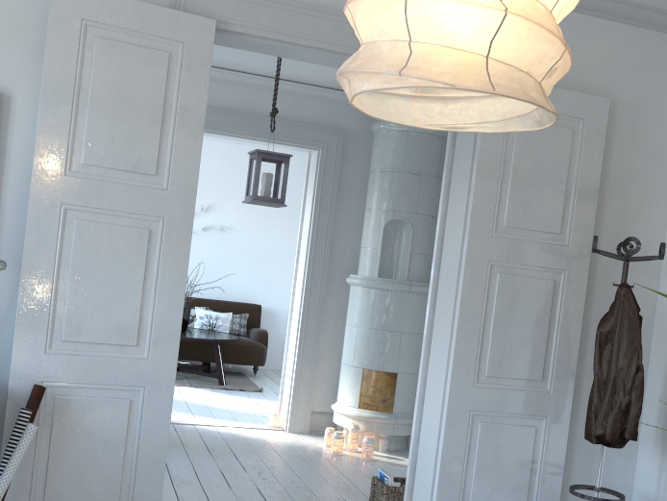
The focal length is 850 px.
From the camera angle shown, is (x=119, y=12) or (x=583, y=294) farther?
(x=583, y=294)

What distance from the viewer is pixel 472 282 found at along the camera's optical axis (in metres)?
4.00

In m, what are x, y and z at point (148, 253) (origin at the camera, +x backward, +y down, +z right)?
(-3.59, 0.01, -0.78)

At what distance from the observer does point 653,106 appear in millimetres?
4361

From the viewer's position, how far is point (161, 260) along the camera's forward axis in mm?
3602

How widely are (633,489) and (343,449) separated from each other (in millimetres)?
2608

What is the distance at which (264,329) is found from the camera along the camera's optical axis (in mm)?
10352

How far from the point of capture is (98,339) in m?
3.50

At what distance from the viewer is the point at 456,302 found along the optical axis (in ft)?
13.4

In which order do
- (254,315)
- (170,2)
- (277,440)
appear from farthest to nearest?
1. (254,315)
2. (277,440)
3. (170,2)

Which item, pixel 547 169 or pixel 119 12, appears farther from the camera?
pixel 547 169

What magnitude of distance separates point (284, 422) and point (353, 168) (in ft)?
7.15

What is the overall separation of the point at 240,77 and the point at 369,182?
1300 millimetres

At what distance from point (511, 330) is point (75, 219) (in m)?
2.05

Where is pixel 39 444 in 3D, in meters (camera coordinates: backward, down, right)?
(-3.42, 0.78, -1.19)

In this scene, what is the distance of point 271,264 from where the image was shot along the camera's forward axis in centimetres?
1097

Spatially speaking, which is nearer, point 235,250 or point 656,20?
point 656,20

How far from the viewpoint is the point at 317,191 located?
6963mm

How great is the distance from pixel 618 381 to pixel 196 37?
2377mm

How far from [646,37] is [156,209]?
2.60 metres

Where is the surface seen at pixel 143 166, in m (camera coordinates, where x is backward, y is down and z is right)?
(-3.56, -0.34, -0.79)

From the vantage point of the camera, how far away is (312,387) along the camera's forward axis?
22.8 ft

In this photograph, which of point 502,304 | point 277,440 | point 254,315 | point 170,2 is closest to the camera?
point 170,2
